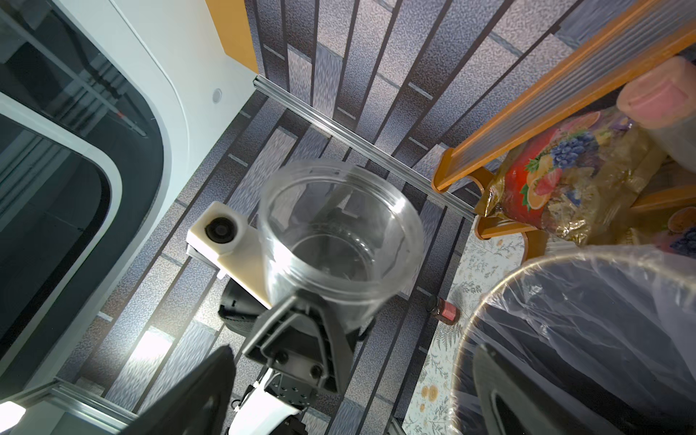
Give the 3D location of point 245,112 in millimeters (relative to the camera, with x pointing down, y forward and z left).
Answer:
(-350, 853, 370)

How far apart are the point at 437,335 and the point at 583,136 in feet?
2.090

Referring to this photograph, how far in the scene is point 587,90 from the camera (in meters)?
0.263

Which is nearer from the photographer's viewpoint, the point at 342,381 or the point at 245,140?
the point at 342,381

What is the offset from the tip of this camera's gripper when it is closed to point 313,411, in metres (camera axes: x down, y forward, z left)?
(0.495, 0.646, 0.117)

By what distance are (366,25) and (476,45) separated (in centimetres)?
23.9

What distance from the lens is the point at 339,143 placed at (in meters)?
0.929

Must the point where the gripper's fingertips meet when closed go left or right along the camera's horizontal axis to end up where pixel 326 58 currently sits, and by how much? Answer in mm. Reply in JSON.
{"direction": "left", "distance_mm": 69}

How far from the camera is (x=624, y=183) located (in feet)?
0.968

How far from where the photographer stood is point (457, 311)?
730mm

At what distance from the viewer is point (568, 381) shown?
292 millimetres

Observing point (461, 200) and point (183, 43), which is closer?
point (461, 200)

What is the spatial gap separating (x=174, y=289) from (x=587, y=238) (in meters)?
0.946

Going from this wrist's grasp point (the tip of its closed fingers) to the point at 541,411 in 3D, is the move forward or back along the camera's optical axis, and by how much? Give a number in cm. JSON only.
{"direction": "back", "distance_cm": 3.1}

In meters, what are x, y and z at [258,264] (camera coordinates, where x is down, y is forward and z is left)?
(0.033, 0.189, 0.072)

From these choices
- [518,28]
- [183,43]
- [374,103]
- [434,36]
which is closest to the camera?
[518,28]

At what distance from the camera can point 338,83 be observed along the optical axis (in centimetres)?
73.2

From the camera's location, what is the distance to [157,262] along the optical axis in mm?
728

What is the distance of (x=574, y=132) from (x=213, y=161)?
0.907m

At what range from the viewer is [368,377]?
2.598 ft

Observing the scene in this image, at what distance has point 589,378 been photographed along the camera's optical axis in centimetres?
28.3

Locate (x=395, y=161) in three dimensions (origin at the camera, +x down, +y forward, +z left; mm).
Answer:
(-206, 925, -168)

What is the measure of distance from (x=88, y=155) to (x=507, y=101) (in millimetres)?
1981

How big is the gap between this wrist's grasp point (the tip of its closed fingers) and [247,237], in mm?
129

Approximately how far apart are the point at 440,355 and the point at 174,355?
0.779 meters

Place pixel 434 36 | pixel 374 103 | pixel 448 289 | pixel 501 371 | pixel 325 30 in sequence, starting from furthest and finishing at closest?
pixel 448 289
pixel 374 103
pixel 325 30
pixel 434 36
pixel 501 371

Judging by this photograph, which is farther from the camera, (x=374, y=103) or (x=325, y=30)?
(x=374, y=103)
